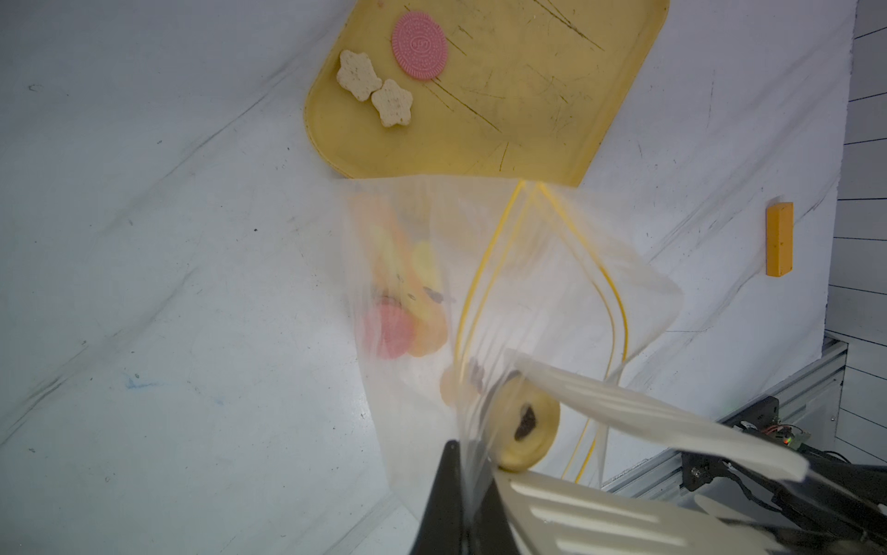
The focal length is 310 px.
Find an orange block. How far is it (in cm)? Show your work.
Pixel: (780, 212)
Edges: (779, 203), (779, 276)
Apparent size = 276 - 203 = 73 px
Physical size ≈ 9.0 cm
Depth = focal length * physical size / apparent size = 310 * 9.0 / 73 = 38.2 cm
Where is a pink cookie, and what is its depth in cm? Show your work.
Pixel: (417, 37)
Edges: (399, 65), (440, 27)
Apparent size = sqrt((440 - 399)^2 + (65 - 27)^2) = 56 px
Physical size ≈ 4.2 cm
Depth = focal length * physical size / apparent size = 310 * 4.2 / 56 = 23.2 cm
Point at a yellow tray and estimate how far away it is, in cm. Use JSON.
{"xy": [515, 112], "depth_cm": 27.0}
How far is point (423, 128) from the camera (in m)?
0.246
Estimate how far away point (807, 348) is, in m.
0.507
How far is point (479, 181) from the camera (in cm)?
27.0
